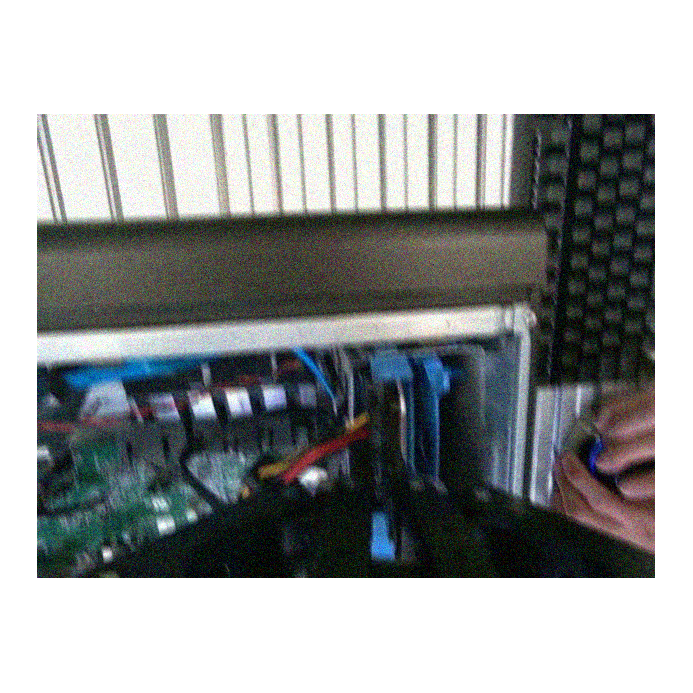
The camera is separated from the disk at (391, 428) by 17.2 centimeters.
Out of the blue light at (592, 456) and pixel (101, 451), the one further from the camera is the blue light at (592, 456).
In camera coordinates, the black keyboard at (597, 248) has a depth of 29.2 centimeters.
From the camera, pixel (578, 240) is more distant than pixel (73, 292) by 15.9 centimeters.
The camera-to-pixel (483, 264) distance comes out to 14.2 centimeters.
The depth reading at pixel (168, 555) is 7.5 centimeters.
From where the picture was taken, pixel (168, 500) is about 31.1 centimeters away.
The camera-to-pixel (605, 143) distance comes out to 27.7 centimeters.
